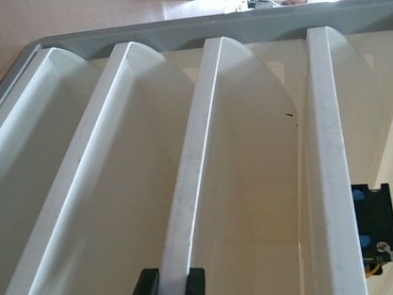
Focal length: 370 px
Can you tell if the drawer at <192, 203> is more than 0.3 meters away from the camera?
No
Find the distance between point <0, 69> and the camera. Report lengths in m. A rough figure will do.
0.26 meters
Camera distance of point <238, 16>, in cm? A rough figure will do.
25 centimeters
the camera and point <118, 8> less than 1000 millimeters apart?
Yes
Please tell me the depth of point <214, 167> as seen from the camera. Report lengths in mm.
212 millimeters
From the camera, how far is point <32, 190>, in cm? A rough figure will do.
24 centimeters
